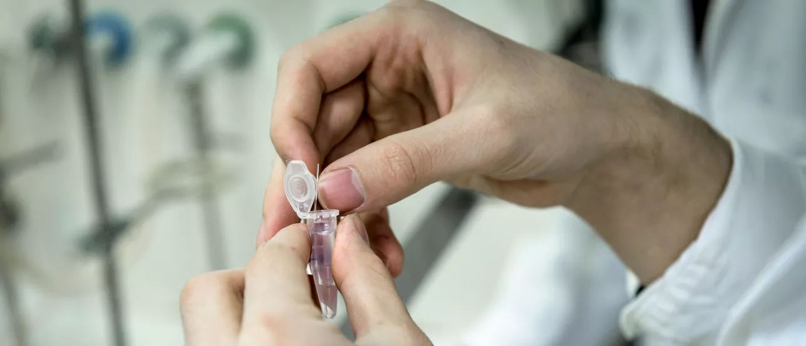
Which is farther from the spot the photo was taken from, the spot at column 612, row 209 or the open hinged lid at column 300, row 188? It would be the spot at column 612, row 209.
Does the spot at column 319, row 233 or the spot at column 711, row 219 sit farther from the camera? The spot at column 711, row 219, it's more distant.
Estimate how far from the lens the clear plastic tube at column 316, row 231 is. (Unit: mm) Roughly 249 millimeters from the viewpoint.
